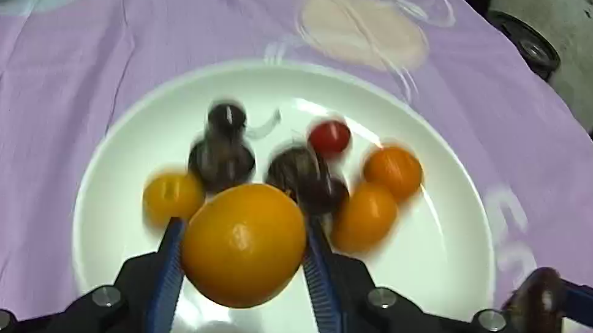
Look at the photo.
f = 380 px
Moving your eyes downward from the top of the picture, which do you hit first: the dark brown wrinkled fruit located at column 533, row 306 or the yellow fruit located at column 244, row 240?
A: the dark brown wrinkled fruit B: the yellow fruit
B
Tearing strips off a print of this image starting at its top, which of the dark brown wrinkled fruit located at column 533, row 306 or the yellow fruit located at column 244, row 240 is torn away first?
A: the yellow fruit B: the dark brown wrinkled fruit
A
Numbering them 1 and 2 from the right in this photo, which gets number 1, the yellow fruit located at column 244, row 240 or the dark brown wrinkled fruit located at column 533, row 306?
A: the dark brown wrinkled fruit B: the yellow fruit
A
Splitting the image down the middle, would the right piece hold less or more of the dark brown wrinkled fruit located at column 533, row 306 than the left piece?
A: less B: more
B
